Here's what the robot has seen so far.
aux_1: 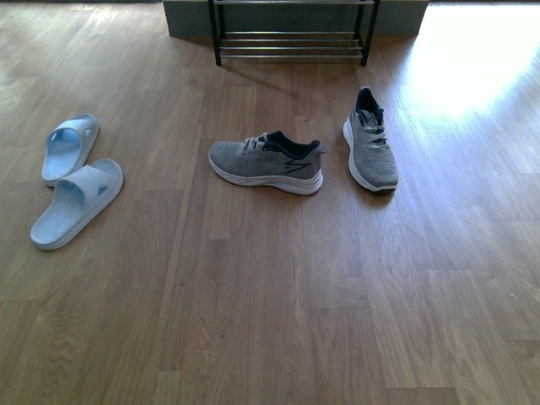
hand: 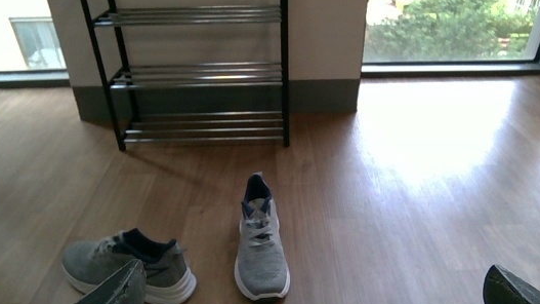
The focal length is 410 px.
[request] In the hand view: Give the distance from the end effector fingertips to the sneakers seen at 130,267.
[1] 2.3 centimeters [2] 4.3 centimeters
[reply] 2
